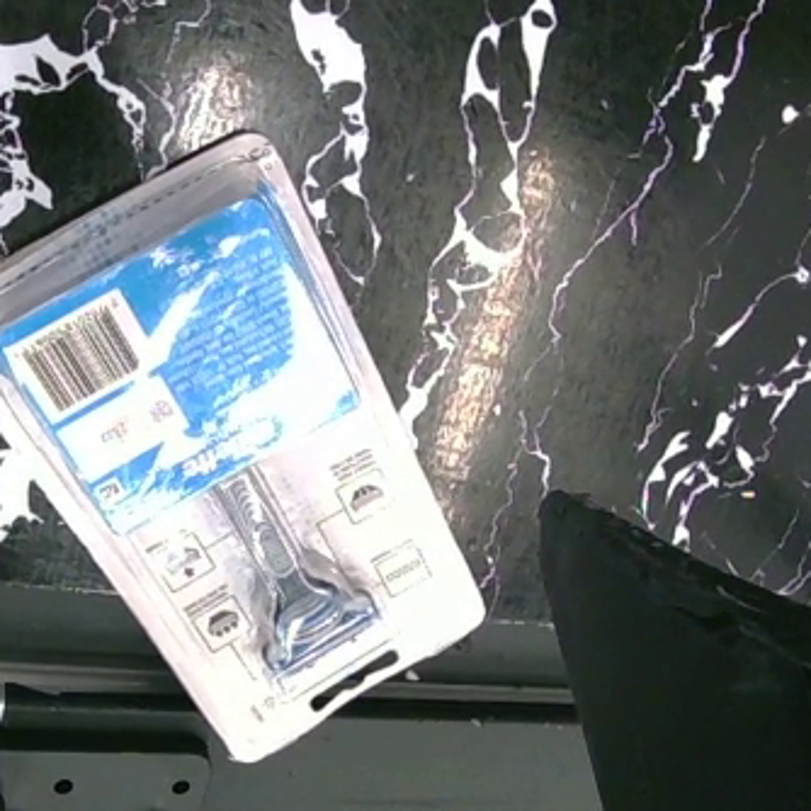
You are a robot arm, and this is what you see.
<question>Can you estimate how wide the blister card actually is? Reply in plain English.</question>
<answer>I'd say 0.103m.</answer>
<question>Range to the blister card? Reply in plain English.</question>
<answer>Roughly 0.255m.</answer>
